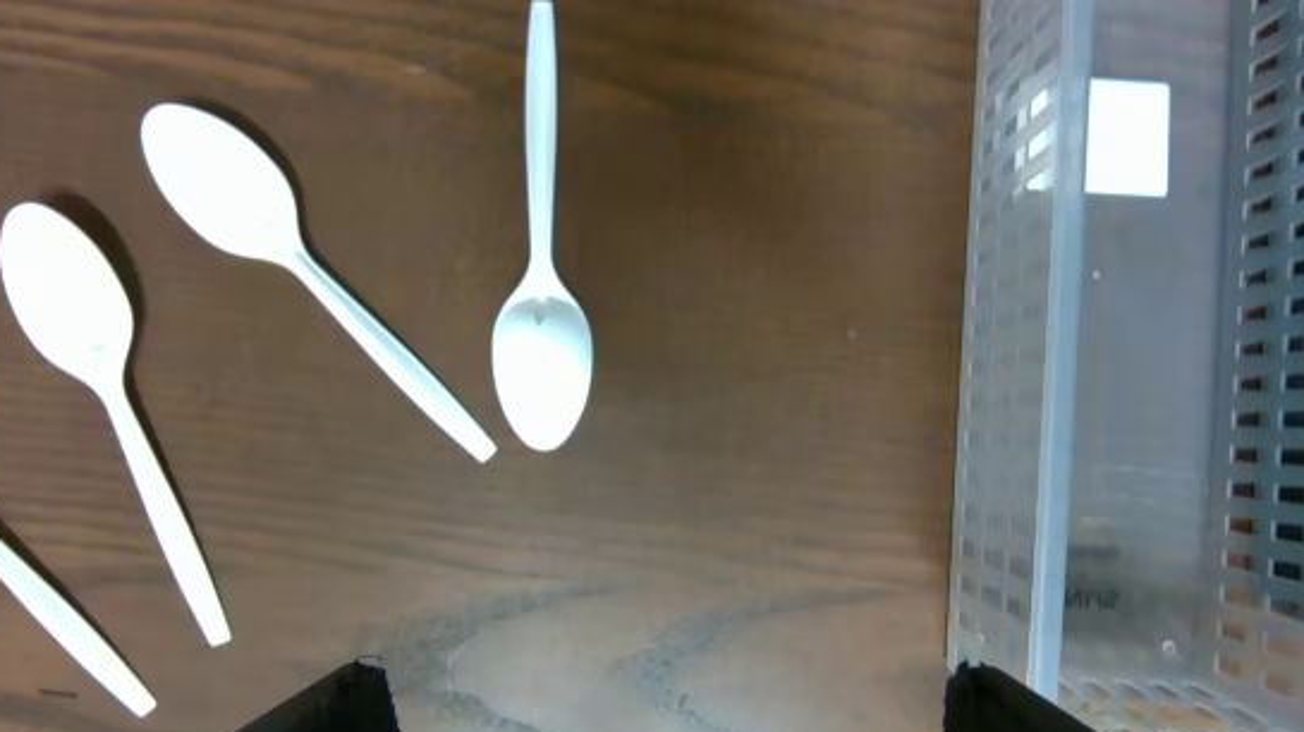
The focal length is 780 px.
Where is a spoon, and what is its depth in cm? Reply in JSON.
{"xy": [228, 190], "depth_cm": 28.4}
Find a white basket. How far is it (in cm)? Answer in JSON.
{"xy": [1185, 589], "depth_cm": 30.7}
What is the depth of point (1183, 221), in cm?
30.6
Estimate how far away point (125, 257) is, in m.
0.286
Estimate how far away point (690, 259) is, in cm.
29.8
